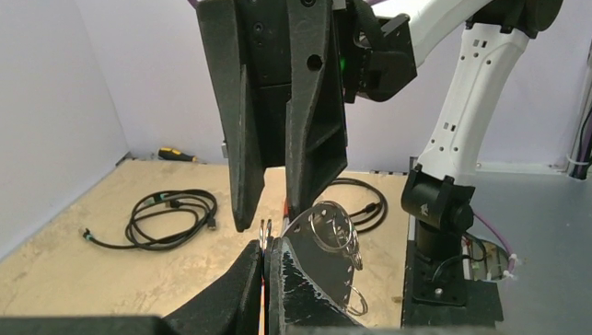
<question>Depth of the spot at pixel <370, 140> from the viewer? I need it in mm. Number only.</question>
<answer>856</answer>
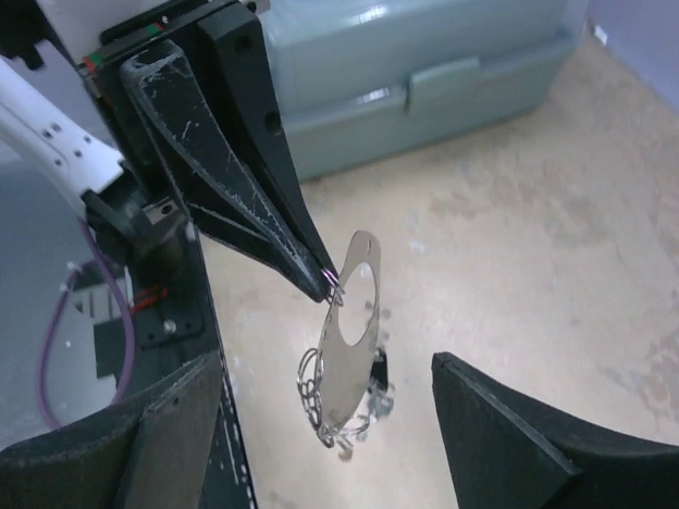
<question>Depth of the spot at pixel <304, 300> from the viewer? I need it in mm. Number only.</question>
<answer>534</answer>
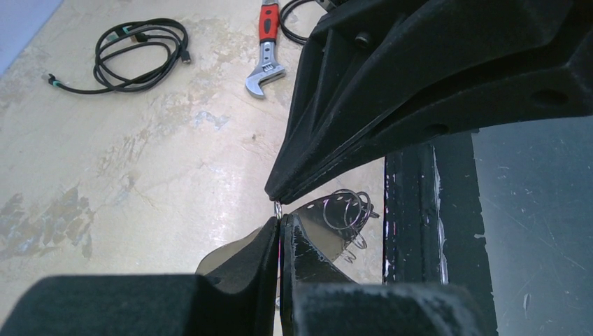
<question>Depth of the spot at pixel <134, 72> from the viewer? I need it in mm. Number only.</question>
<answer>534</answer>
